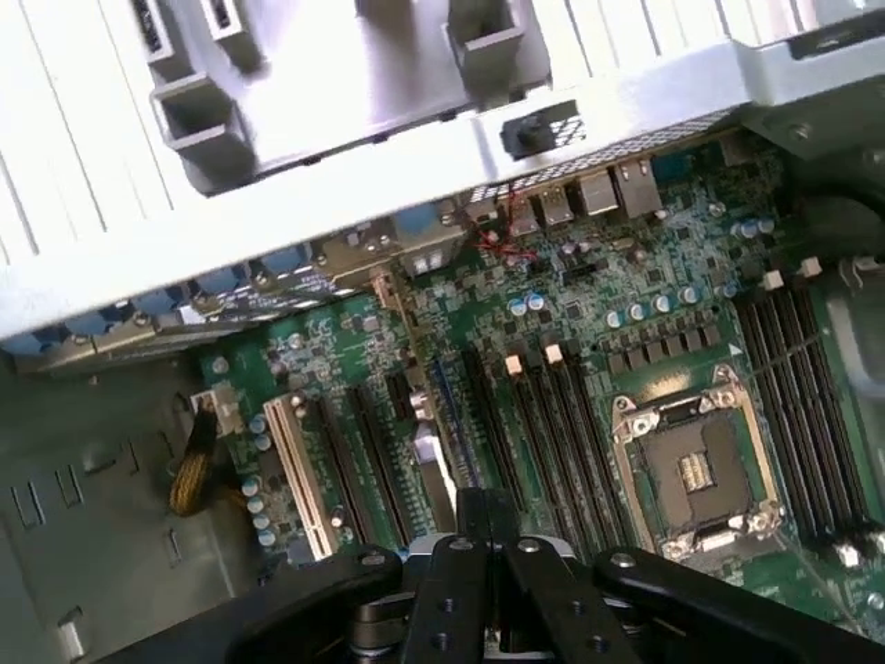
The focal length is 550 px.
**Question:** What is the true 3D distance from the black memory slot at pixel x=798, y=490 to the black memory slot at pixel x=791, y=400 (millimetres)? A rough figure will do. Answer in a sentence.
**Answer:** Measured in 3D, the distance from the black memory slot at pixel x=798, y=490 to the black memory slot at pixel x=791, y=400 is 49 millimetres.

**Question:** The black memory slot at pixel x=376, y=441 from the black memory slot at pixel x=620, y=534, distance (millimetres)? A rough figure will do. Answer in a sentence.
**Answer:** The distance separating the black memory slot at pixel x=376, y=441 and the black memory slot at pixel x=620, y=534 is roughly 137 millimetres.

